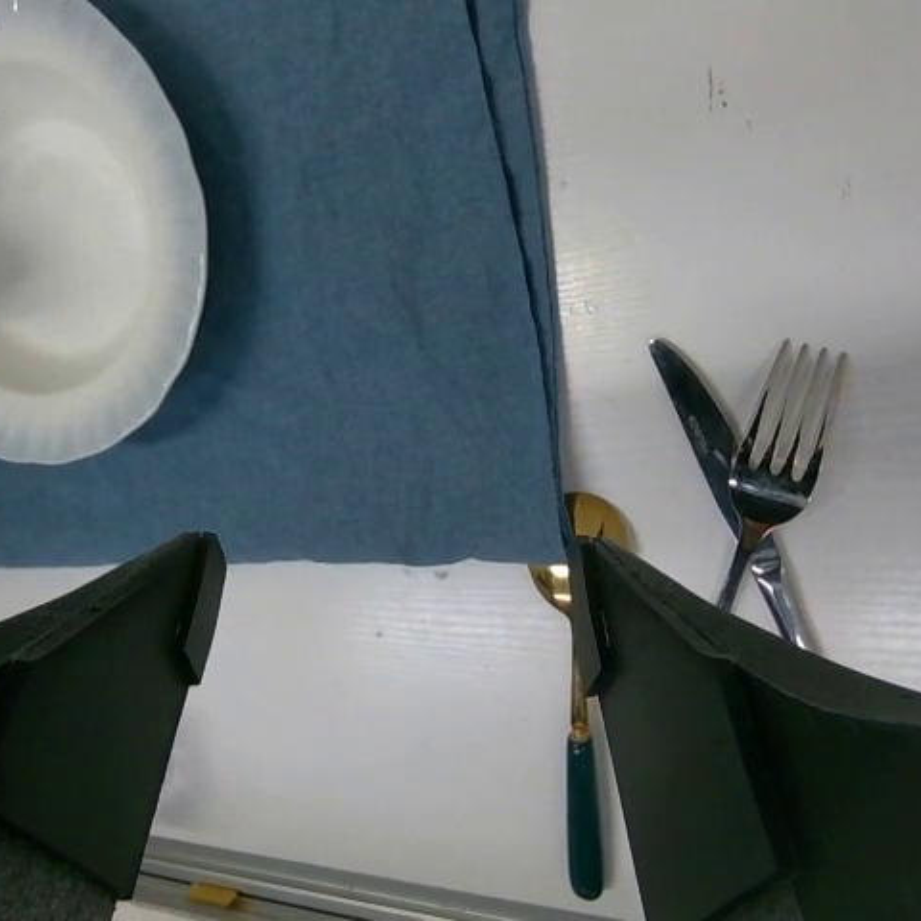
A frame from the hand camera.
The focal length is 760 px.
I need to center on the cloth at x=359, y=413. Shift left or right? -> left
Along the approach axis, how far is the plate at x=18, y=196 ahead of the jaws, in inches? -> approx. 9.8 in
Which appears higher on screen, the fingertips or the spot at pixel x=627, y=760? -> the fingertips
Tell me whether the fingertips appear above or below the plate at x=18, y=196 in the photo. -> below
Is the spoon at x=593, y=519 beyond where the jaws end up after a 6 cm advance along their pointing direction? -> yes
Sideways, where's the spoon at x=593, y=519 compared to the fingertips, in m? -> right: 0.073 m
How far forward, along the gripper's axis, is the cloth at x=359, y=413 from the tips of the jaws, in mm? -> approx. 142 mm
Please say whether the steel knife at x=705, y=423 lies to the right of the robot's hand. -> yes
